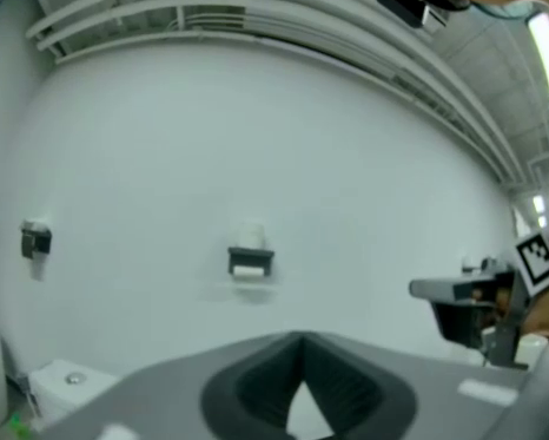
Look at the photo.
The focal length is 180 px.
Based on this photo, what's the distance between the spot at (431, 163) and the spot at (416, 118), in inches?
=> approx. 19.4 inches
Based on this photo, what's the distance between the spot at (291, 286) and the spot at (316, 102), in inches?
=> approx. 42.7 inches
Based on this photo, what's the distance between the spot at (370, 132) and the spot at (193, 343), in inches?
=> approx. 59.6 inches
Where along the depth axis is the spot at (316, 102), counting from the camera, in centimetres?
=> approx. 101.5 centimetres
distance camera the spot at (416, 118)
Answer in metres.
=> approx. 1.249 metres
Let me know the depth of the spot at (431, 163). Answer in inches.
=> approx. 44.3 inches
